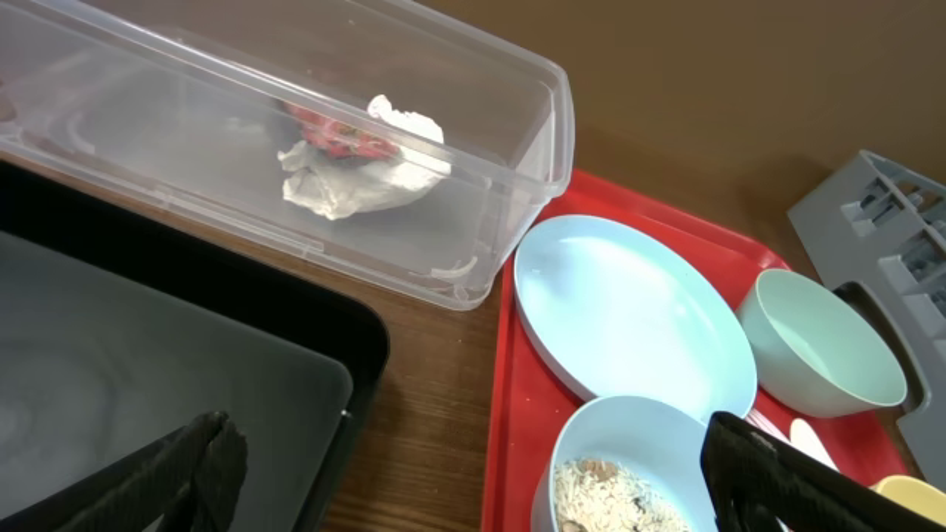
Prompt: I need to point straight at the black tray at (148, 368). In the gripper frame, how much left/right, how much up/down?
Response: 14.9 centimeters left, 6.6 centimeters down

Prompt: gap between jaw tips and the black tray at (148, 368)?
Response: Roughly 19.3 centimeters

